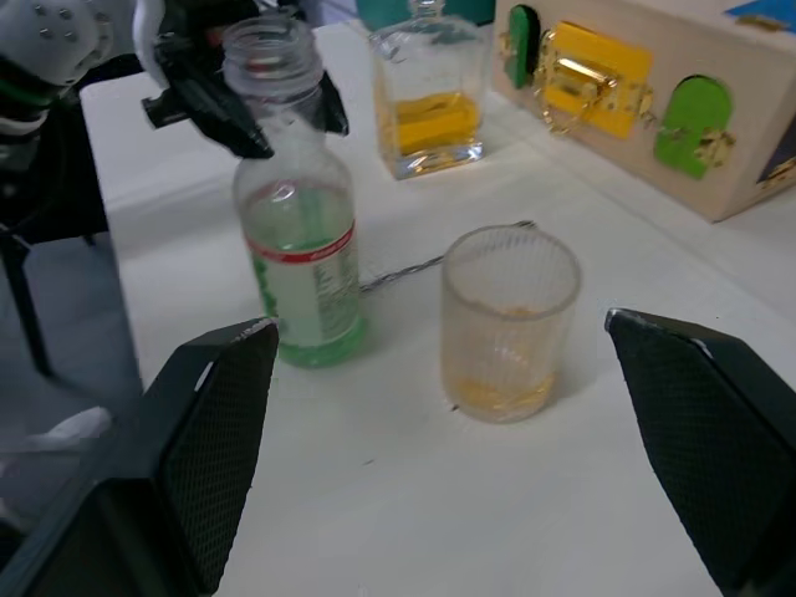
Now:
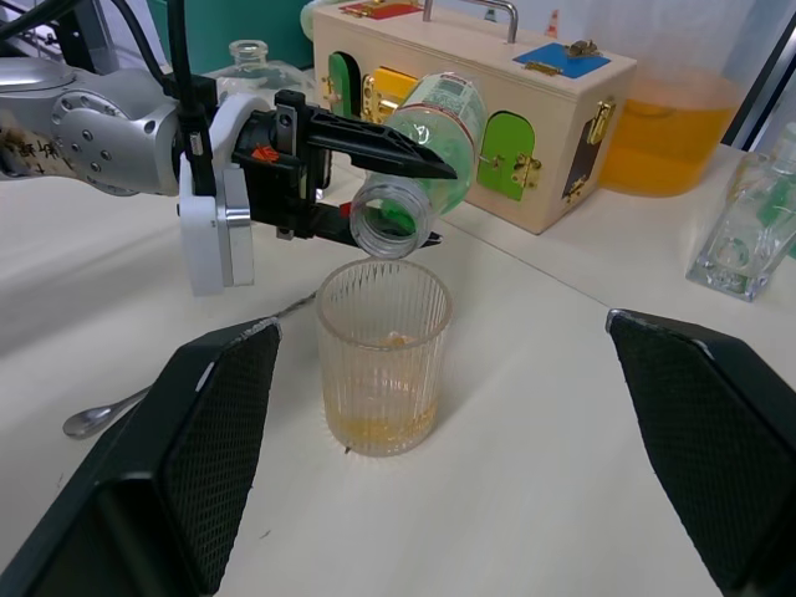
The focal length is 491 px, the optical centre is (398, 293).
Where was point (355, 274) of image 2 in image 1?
[488, 238]
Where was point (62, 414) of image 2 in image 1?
[226, 324]
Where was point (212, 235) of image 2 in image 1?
moved
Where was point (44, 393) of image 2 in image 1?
[215, 304]
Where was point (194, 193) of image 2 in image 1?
moved
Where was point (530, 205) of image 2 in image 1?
[711, 188]
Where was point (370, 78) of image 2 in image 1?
[550, 34]
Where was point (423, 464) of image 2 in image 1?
[527, 439]
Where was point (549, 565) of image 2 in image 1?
[639, 574]
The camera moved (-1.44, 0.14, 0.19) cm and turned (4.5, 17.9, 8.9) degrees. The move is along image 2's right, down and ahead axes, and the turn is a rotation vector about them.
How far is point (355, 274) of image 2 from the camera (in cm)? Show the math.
Same point in image 1: (488, 238)
Lens distortion: small
With the camera's turn undone = (488, 238) rotated by (-4.5, -17.9, -8.9) degrees = (327, 276)
Shift in x = 327 - 355 = -28 px
Pixels from centre = 327 - 398 = -71 px
Depth = (focal length * move right - pixels from centre * move ahead) / shift = (491 * (-1.44) - (-71) * 0.19) / (-28) = (-707.04 - (-13.49)) / (-28) = -693.55 / (-28) = 24.8 cm
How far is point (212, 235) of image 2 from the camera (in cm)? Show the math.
Same point in image 1: it moved, so can't triangulate
Estimated depth ~ 19.8 cm
